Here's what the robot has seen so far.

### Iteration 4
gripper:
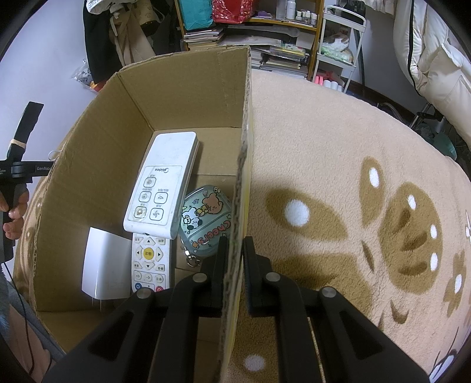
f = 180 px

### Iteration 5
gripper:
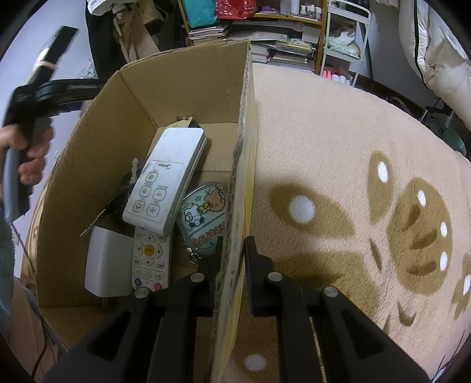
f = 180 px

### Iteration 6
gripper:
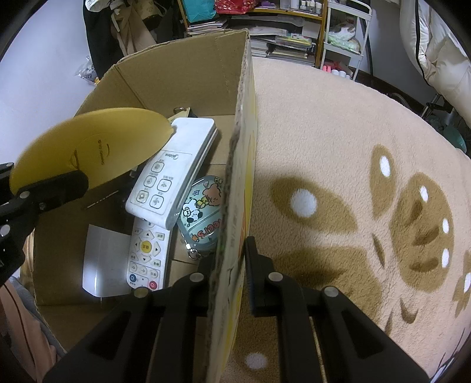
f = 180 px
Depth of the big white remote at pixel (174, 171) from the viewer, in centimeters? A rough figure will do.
14
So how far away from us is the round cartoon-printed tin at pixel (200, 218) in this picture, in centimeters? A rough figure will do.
14
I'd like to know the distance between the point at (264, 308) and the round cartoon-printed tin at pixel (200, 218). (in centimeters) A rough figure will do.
9
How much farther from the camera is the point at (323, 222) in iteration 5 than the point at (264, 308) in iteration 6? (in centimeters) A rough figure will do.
10
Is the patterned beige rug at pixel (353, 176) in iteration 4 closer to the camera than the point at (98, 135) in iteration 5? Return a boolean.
False
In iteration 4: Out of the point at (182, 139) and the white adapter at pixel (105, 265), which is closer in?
white adapter at pixel (105, 265)
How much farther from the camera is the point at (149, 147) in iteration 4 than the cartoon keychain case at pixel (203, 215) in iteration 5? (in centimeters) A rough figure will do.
7
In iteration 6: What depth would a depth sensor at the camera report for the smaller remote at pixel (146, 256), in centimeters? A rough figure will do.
15
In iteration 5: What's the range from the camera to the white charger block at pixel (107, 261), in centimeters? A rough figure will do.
12
